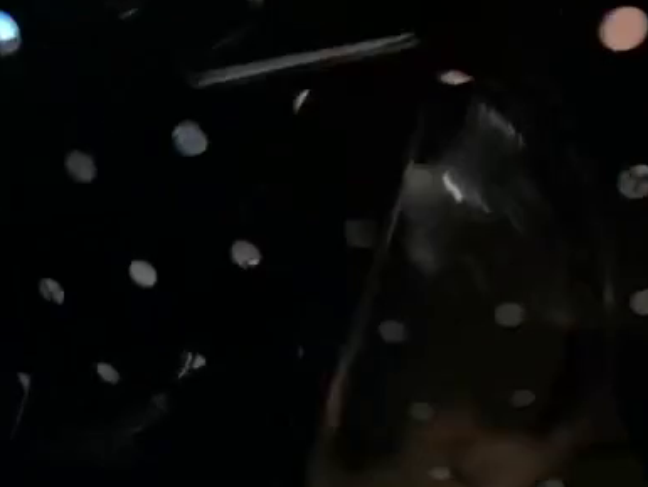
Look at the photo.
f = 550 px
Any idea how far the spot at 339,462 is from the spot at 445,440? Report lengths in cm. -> About 3.6cm apart.
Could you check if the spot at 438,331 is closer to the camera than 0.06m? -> No.
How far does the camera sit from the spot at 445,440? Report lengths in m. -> Roughly 0.153m.
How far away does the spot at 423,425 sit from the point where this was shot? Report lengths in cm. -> Looks like 15.3cm.
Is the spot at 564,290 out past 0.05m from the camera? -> Yes.
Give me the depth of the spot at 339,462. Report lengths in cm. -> 16.9cm from the camera.
